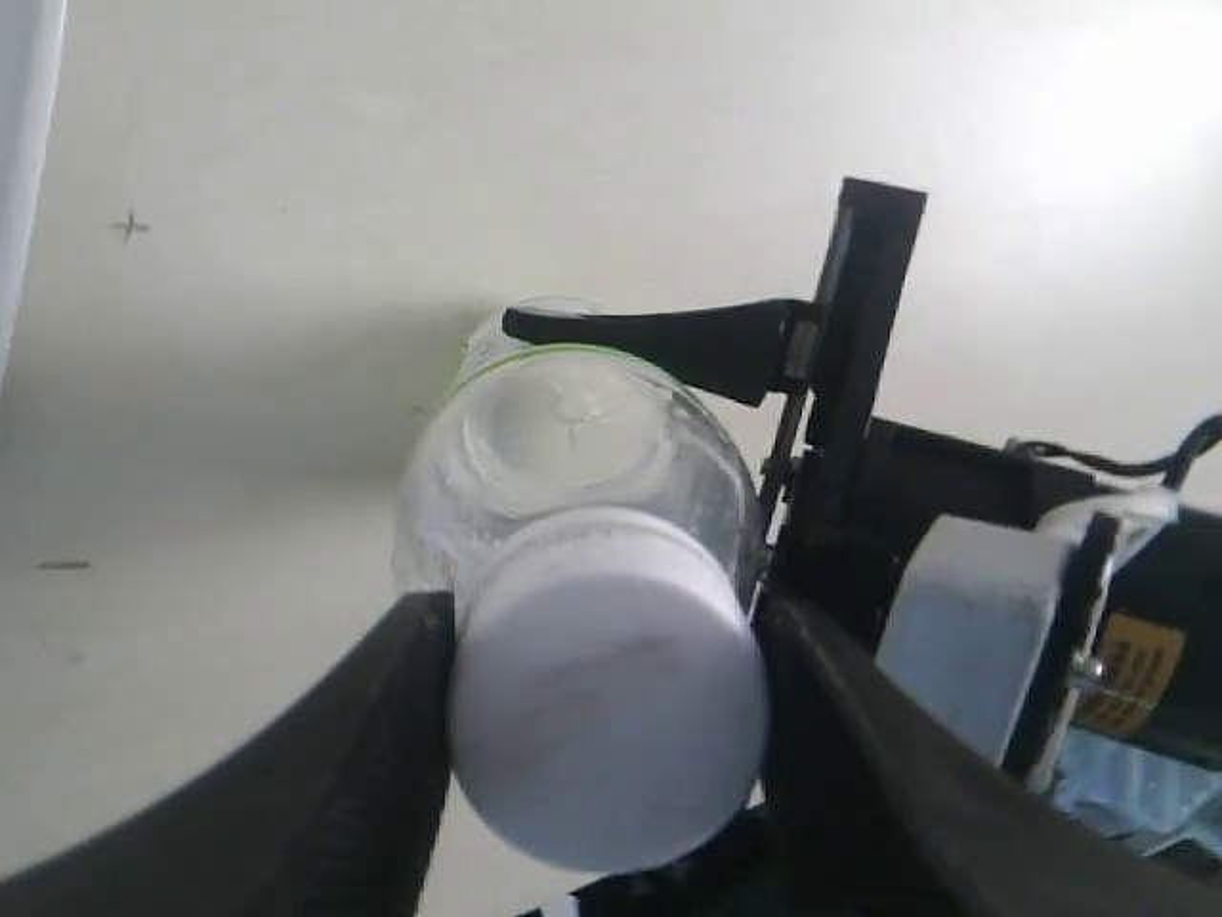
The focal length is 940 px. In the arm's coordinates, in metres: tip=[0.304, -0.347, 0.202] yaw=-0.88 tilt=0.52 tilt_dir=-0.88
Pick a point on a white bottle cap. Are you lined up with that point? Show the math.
White bottle cap: pixel (663, 711)
Spot straight below the gripper: (275, 315)
Gap right in the image ≈ -0.011 m, ignoring height (the point only appears right of the landing spot because of the viewpoint)
Gap up in the image ≈ 0.015 m, ignoring height (the point only appears below the landing spot because of the viewpoint)
Image right, in the arm's axes = (cos(yaw), sin(yaw)) = (cos(-0.88), sin(-0.88)) = (0.637, -0.771)
Image up, in the arm's axes = (-sin(yaw), cos(yaw)) = (0.771, 0.637)
Move = gap right × image right + gap up × image up = -0.011 × (0.637, -0.771) + 0.015 × (0.771, 0.637) = (0.005, 0.018) m
New position = tip + move = (0.304, -0.347) + (0.005, 0.018) = (0.309, -0.329) m
Length of the move = √(0.005² + 0.018²) = 0.019 m
Lined up (within 0.02 m)? 0.019 < 0.02, so yes
